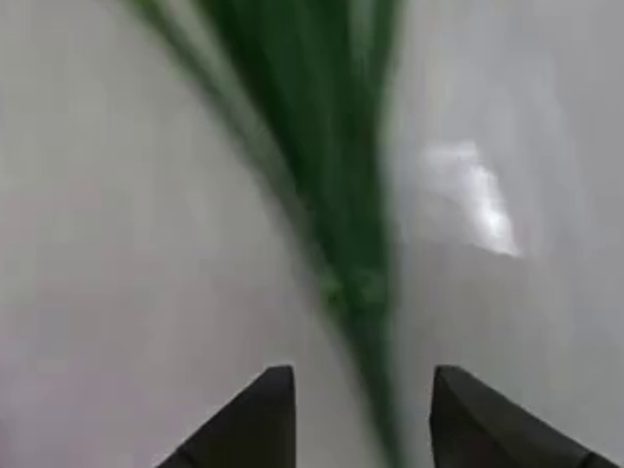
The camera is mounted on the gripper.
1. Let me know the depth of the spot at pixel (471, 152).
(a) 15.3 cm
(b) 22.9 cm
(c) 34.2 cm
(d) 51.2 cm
(a) 15.3 cm
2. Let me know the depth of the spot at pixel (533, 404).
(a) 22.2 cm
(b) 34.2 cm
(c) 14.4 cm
(c) 14.4 cm
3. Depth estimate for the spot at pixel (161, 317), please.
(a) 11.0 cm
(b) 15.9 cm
(b) 15.9 cm
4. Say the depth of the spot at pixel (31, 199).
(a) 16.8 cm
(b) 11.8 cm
(a) 16.8 cm
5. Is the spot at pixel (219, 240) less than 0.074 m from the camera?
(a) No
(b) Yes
(a) No
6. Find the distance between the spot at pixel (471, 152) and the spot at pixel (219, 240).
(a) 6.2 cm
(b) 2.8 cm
(a) 6.2 cm
